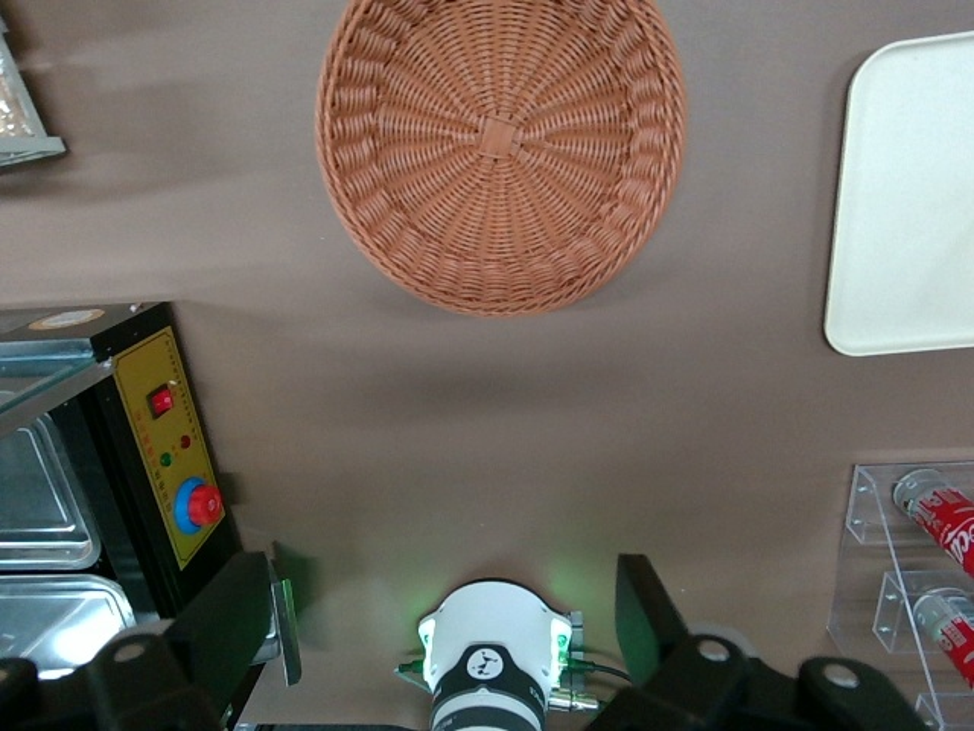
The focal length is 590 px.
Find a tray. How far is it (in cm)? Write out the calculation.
Position in the image: (897, 198)
Opposite edges: (898, 41), (898, 352)
Size in pixels = 352 - 41 = 311 px
True size ≈ 26.6 cm
Depth = focal length · true size / size in pixels = 590 · 26.6 / 311 = 50.5 cm
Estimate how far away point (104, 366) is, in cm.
49.7
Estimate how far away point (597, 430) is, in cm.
61.8
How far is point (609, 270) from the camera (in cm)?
49.6
